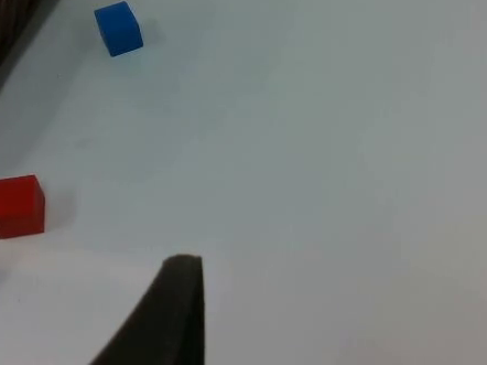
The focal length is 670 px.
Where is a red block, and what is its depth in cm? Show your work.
Position in the image: (15, 205)
Endpoints: (11, 178), (20, 236)
Size in pixels = √((20 − 11)² + (236 − 178)²) = 59 px
Actual size ≈ 3.8 cm
Depth = focal length × actual size ÷ size in pixels = 670 × 3.8 ÷ 59 = 43.2 cm
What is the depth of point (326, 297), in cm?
40.8
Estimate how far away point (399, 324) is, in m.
0.40
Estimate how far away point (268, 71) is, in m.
0.53
